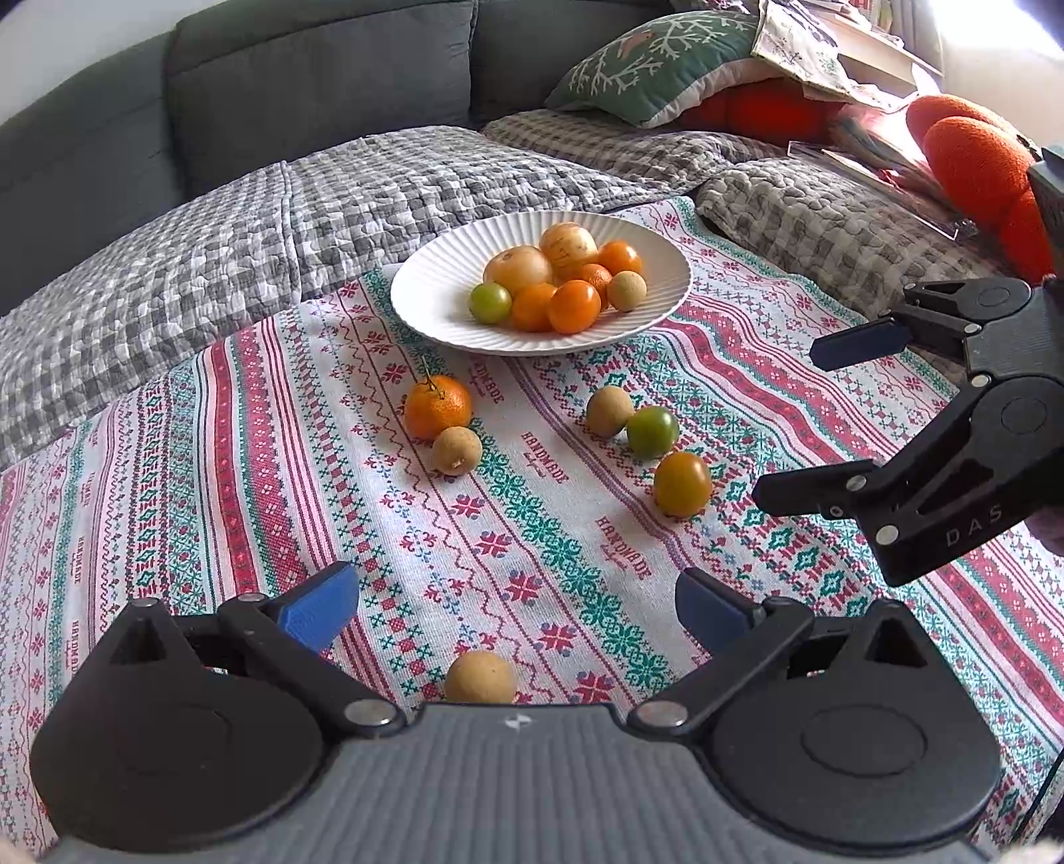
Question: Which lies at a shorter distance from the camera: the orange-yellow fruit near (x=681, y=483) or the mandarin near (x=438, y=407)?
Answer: the orange-yellow fruit

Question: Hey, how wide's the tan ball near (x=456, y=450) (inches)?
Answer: 1.0 inches

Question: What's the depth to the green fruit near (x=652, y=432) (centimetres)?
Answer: 24.8 centimetres

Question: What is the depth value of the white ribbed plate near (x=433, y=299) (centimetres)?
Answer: 33.9 centimetres

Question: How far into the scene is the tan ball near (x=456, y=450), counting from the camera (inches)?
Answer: 9.9 inches

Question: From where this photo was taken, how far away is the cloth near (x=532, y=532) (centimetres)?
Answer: 23.4 centimetres

